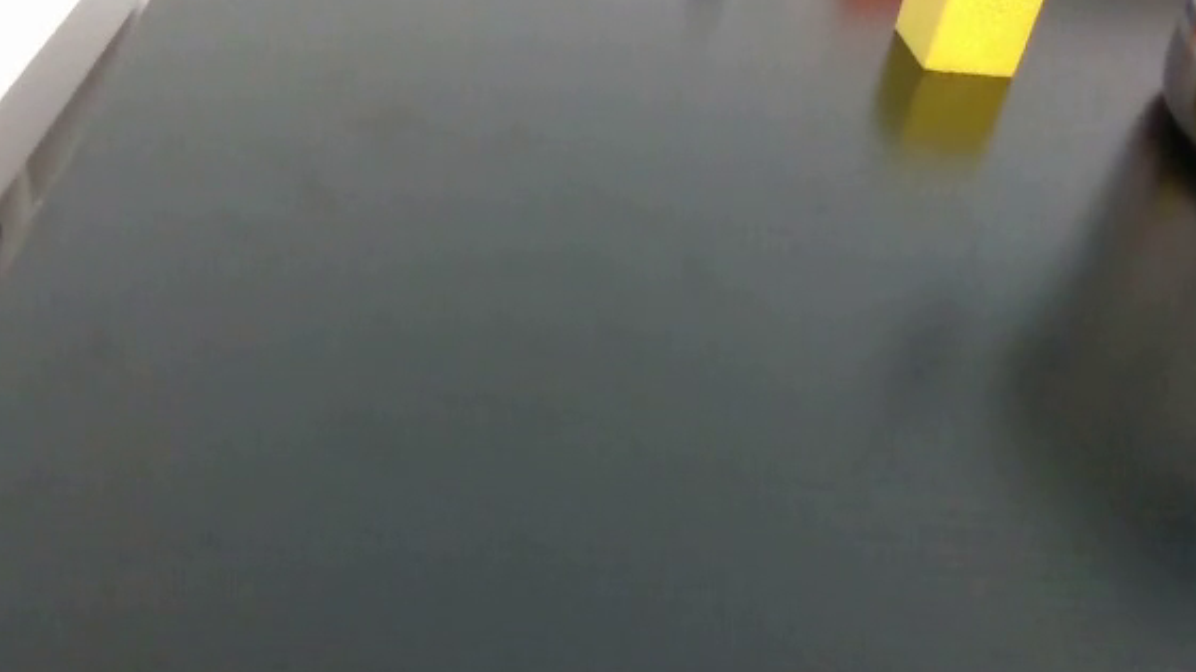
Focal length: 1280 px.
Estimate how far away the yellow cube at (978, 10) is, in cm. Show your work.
Actual span ≈ 5.1 cm
Edge pixels: (902, 4), (1036, 15)
Span in the image = √((1036 − 902)² + (15 − 4)²) = 134 px
Distance from the camera = focal length × actual span ÷ span in the image = 1280 × 5.1 ÷ 134 = 48.7 cm
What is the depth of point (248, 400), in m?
0.280
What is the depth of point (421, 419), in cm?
28.3
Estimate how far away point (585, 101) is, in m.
0.425
